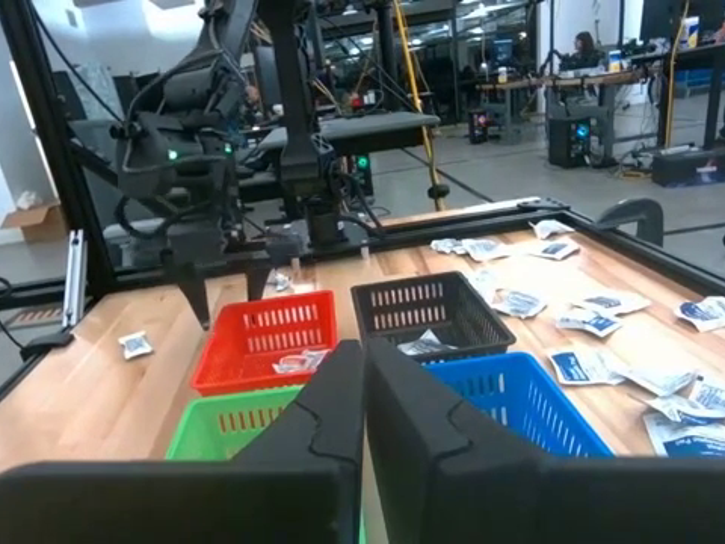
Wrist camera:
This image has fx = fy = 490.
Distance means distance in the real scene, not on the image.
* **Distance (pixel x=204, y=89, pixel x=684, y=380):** 0.48 meters
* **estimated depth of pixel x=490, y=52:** 3.96 meters
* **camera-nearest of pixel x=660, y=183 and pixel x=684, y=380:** pixel x=684, y=380
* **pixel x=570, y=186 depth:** 3.17 meters
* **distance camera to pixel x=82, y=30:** 3.08 meters
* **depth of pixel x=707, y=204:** 2.79 meters
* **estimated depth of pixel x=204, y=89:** 0.47 meters
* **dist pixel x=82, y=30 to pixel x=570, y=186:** 3.32 meters
